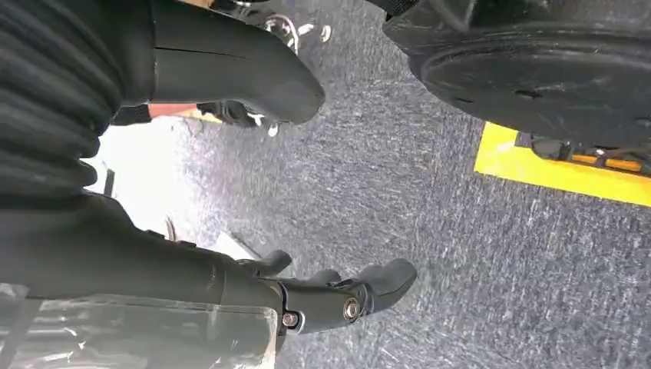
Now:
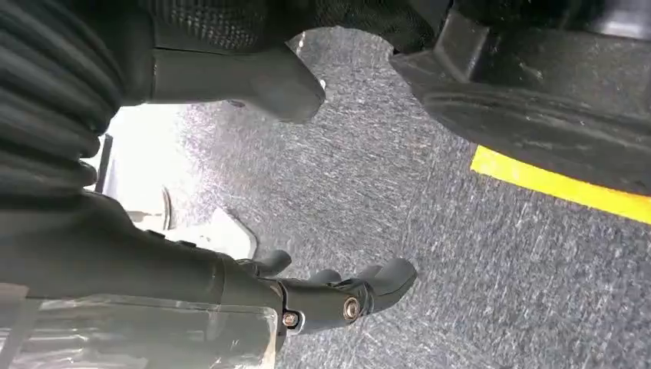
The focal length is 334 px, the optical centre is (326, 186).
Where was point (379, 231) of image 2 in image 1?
[387, 242]
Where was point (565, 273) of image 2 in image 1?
[584, 268]
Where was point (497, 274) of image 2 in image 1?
[513, 275]
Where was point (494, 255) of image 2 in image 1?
[508, 256]
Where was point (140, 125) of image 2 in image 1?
[141, 158]
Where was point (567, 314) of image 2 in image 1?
[591, 311]
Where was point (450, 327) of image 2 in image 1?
[469, 336]
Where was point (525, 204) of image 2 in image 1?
[534, 201]
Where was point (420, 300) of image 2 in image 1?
[435, 309]
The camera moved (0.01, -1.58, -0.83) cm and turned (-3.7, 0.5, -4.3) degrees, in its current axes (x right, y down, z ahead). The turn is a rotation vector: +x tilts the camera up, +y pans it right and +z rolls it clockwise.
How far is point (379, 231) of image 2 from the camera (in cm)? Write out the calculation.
Match in image 1: (387, 242)
Lens distortion: small
Without the rotation = (387, 242) rotated by (3.7, -0.5, 4.3) degrees = (380, 224)
Parallax in y = 224 - 231 = -7 px, too small to triangulate
Estimated depth ≈ 74.6 cm
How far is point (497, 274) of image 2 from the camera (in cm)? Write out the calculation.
Match in image 1: (513, 275)
Lens distortion: small
Without the rotation = (513, 275) rotated by (3.7, -0.5, 4.3) degrees = (500, 265)
Parallax in y = 265 - 274 = -9 px, too small to triangulate
Estimated depth ≈ 57.8 cm
